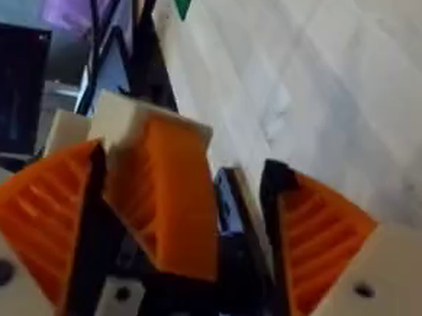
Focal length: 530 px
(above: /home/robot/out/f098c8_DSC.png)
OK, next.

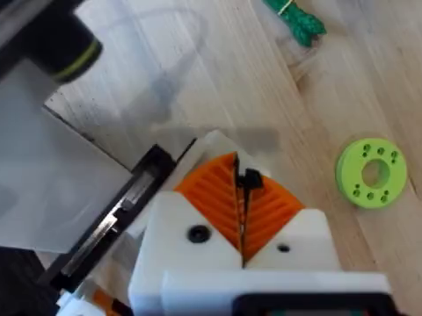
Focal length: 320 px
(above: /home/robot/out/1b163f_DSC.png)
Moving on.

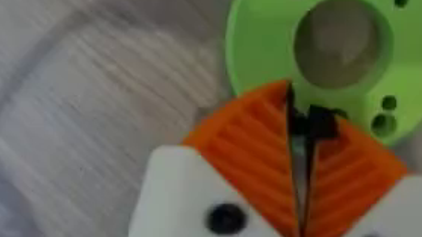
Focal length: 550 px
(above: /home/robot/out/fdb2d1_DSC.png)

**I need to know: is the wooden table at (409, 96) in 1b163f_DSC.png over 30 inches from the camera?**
No.

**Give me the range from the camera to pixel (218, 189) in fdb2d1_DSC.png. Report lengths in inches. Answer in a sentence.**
It's 6.2 inches away.

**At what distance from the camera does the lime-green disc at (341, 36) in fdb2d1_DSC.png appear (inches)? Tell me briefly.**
Approximately 8.5 inches.

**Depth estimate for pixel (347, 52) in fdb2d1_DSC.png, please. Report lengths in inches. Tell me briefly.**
8.6 inches from the camera.

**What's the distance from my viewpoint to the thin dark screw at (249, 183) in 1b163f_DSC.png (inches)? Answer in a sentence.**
I'd estimate 7.1 inches.

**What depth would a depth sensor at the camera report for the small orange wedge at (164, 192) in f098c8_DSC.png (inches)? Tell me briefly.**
Approximately 6.9 inches.

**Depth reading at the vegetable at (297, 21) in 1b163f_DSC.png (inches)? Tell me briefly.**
Depth: 14.3 inches.

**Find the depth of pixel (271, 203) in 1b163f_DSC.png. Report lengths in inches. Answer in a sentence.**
The camera is 6.7 inches from pixel (271, 203) in 1b163f_DSC.png.

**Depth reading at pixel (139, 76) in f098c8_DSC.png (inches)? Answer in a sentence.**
Pixel (139, 76) in f098c8_DSC.png sits about 33.1 inches away.

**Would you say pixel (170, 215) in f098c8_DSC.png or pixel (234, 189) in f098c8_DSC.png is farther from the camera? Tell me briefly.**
Probably pixel (234, 189) in f098c8_DSC.png.

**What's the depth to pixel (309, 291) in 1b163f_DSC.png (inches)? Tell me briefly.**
About 4.0 inches.

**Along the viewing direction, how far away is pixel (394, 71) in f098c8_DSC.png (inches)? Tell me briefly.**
About 12.0 inches from the camera.

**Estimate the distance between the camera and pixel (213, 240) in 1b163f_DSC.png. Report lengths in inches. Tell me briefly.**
Maybe 5.5 inches.

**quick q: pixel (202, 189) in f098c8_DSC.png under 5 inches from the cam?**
No.

